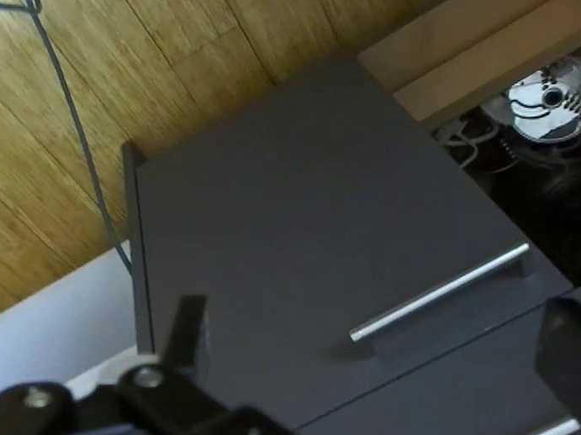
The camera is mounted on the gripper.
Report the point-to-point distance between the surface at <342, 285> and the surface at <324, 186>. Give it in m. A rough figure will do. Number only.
0.19

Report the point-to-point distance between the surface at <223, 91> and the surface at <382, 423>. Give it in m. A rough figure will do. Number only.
0.77

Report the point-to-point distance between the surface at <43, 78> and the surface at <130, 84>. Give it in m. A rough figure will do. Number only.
0.14

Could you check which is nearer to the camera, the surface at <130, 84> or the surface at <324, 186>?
surface at <324, 186>

